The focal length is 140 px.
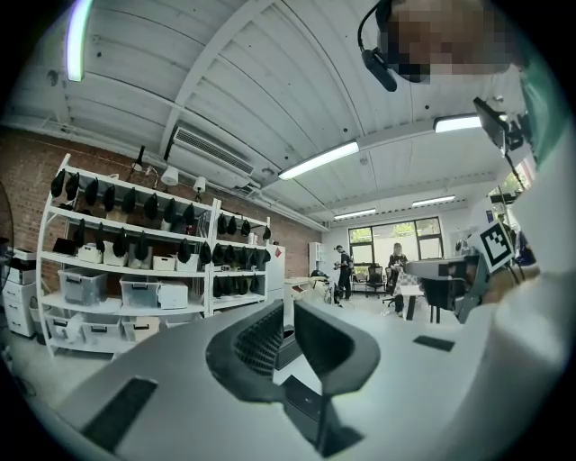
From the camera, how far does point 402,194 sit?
286.4cm

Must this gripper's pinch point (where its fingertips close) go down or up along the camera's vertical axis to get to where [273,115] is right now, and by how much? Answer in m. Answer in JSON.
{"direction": "up", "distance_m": 1.628}

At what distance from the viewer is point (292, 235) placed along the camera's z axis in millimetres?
4607

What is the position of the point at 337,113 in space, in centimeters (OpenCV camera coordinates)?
(65.5, -157.4, 139.2)

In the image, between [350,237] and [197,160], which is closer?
[197,160]

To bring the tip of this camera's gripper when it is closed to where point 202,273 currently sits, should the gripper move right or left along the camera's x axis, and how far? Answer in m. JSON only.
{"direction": "left", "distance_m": 1.106}

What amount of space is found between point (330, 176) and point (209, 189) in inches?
102.65

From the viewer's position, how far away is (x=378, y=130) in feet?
4.933

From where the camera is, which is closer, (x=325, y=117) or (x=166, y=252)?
(x=325, y=117)

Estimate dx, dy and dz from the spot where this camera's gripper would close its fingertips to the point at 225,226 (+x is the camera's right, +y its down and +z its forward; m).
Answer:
(-0.904, -0.144, 1.746)

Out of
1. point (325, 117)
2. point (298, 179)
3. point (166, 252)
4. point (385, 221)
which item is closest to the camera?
point (325, 117)

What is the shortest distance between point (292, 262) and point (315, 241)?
6.065 ft

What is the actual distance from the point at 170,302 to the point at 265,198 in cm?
263.9

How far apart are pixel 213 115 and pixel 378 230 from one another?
622.3 centimetres

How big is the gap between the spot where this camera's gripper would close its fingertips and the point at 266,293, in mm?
2571

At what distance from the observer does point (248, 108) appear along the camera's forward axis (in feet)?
4.442

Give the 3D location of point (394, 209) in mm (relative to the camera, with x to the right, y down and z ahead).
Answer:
(4035, -882, 4291)

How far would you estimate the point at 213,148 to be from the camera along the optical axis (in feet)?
5.588

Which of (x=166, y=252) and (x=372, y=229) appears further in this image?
(x=372, y=229)

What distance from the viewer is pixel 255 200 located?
3.102 metres

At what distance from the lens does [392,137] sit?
1.390 meters

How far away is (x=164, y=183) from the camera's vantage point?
1403mm

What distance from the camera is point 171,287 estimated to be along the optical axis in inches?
48.67

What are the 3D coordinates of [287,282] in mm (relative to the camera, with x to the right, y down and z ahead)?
(3, 1303, 3429)

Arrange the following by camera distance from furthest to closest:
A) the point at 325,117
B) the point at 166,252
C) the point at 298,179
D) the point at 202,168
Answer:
the point at 298,179
the point at 202,168
the point at 166,252
the point at 325,117

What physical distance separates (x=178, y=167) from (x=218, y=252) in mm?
1741

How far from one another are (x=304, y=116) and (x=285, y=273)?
12.689ft
